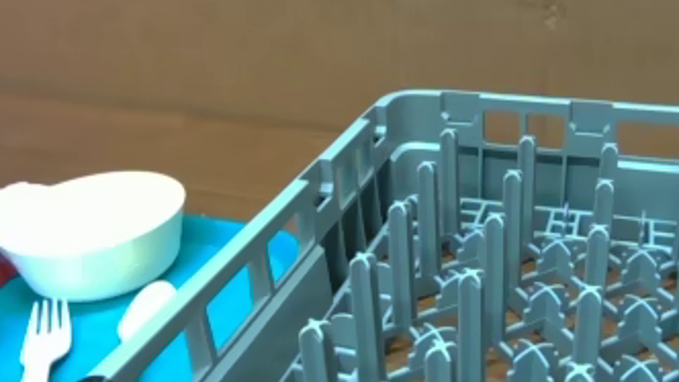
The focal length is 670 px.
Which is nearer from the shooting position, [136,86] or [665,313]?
[665,313]

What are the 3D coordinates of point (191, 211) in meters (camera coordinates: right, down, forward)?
(-0.121, 0.017, 0.578)

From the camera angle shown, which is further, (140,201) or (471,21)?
(471,21)

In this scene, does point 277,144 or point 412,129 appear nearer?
point 412,129

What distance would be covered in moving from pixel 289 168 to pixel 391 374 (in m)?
0.324

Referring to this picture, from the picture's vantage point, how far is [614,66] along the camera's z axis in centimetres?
54.9

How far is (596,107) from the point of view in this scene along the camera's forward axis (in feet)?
1.450

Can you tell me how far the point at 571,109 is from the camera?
44.9cm

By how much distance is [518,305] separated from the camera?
39.3cm

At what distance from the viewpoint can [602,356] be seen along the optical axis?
0.346m

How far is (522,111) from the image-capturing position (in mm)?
461

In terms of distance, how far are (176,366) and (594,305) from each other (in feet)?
0.765

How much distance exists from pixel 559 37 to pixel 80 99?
24.09 inches

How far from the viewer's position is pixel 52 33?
0.866m

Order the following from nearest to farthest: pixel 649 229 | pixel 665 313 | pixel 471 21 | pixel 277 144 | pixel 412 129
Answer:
pixel 665 313, pixel 649 229, pixel 412 129, pixel 471 21, pixel 277 144

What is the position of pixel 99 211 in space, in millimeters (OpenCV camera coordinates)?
(-177, 15, 528)

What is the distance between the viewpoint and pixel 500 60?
59.7 cm

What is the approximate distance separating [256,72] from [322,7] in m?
0.115

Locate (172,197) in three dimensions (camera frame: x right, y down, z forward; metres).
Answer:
(-0.116, 0.004, 0.494)

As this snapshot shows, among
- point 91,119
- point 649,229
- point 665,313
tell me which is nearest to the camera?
point 665,313

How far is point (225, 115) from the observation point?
2.569 ft

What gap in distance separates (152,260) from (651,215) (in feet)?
1.127

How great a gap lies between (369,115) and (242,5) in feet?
1.027
